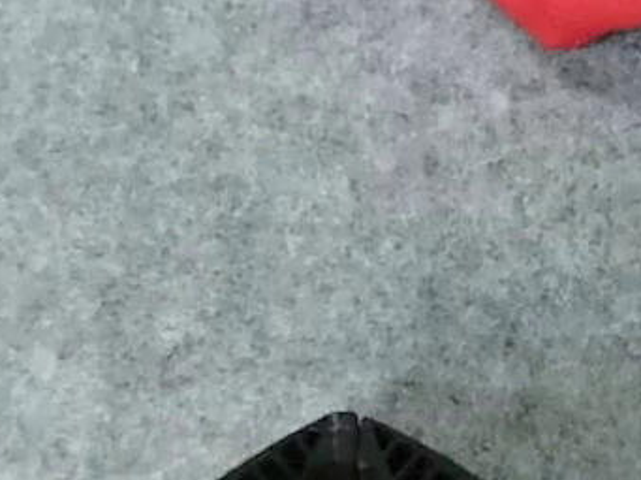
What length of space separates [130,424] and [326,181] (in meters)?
0.056

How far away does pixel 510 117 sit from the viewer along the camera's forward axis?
0.151 metres

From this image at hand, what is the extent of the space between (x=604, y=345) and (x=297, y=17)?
0.081 m

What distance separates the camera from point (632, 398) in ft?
0.465

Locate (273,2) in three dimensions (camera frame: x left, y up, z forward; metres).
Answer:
(0.008, 0.043, 0.161)

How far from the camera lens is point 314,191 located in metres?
0.156

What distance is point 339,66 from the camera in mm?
158

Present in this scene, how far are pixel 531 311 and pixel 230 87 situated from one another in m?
0.068

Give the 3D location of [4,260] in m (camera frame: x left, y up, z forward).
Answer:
(0.058, -0.004, 0.164)

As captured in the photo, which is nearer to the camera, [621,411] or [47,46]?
[621,411]

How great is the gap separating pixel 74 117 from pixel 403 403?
0.081m

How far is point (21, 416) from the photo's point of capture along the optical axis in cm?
15.9

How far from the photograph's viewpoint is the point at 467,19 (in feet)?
0.508

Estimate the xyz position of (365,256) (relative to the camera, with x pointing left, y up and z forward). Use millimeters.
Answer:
(-8, -3, 153)

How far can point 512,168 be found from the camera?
15.0 cm

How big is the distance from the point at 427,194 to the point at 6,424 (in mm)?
87

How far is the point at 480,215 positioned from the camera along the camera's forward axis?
15.0 centimetres

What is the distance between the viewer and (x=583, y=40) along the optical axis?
0.145 meters

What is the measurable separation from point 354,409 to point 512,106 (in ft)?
0.199
